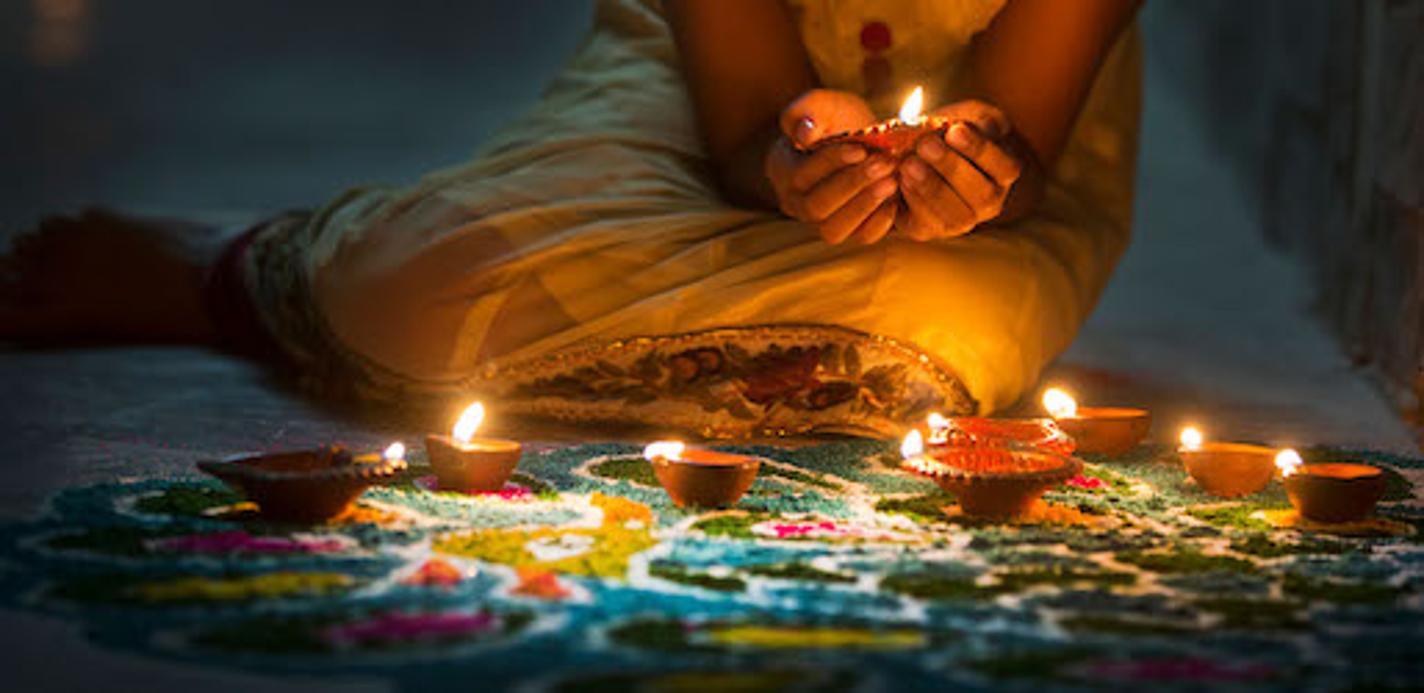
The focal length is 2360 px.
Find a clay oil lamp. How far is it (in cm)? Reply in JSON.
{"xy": [306, 480], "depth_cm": 112.1}
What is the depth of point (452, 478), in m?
1.221
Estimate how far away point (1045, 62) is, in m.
1.463
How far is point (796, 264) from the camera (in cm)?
144.8
